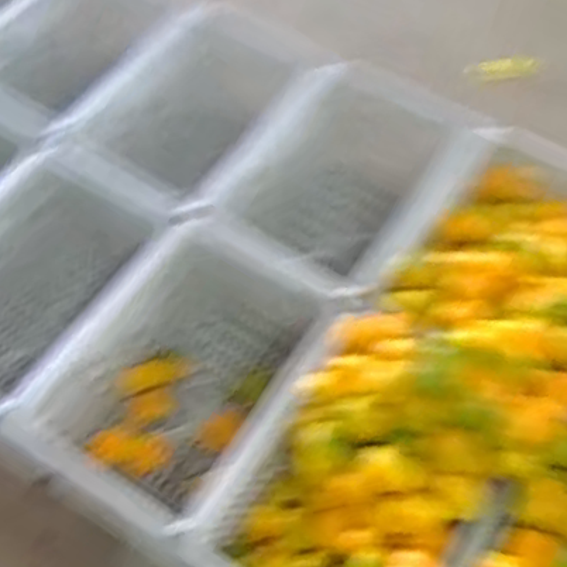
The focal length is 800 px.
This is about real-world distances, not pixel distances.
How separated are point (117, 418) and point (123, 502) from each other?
15.8cm

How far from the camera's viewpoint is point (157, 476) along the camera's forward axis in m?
1.494

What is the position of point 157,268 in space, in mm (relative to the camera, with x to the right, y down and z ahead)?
(-228, -26, 1441)

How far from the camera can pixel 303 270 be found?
5.421ft

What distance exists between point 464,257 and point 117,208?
768 millimetres

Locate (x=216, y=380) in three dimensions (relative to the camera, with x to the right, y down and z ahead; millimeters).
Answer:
(-132, 191, 1567)

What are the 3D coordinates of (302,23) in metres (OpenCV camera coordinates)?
(0.050, -0.697, 2.194)

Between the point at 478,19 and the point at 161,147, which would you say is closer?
the point at 161,147

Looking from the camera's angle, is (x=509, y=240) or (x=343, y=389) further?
(x=509, y=240)

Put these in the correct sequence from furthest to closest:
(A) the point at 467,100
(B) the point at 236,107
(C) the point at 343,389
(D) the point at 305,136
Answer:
(A) the point at 467,100, (B) the point at 236,107, (D) the point at 305,136, (C) the point at 343,389

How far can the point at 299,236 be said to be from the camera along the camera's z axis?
67.12 inches

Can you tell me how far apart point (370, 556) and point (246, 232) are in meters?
0.687

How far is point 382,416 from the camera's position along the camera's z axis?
118.0 cm

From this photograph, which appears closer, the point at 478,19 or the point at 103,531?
the point at 103,531

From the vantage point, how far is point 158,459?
1.502 metres

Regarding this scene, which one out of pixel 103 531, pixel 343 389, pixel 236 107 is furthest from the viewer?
pixel 236 107

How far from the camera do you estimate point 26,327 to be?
1.687 metres

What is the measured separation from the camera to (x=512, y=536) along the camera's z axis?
112.7cm

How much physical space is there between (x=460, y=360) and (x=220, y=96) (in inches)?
36.77

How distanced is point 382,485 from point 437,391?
0.539ft

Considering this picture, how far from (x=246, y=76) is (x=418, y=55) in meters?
0.541

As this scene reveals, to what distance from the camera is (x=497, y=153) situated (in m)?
1.555

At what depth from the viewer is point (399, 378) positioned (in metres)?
1.170
